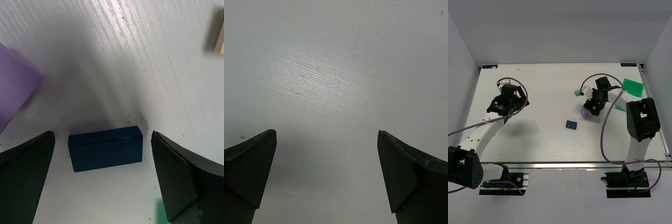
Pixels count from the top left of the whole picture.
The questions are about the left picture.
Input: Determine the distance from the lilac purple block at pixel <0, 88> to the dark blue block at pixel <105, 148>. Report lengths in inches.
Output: 3.3
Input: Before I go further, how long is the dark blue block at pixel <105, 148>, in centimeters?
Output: 5.8
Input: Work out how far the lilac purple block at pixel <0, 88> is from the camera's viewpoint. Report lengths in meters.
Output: 0.103
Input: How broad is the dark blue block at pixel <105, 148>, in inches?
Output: 1.2
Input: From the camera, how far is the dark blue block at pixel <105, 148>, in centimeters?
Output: 14.5
